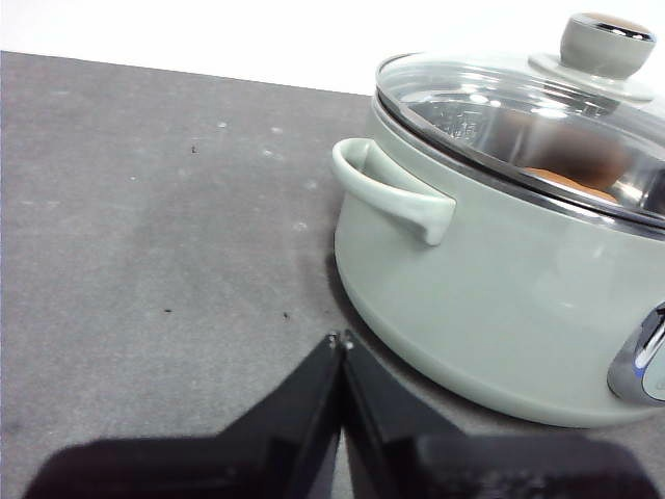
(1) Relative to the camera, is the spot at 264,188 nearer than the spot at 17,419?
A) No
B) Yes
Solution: A
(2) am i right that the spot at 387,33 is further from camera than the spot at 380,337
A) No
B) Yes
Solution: B
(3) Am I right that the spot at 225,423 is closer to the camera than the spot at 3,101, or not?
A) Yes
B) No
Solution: A
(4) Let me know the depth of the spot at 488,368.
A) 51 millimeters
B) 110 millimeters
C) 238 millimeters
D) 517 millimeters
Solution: C
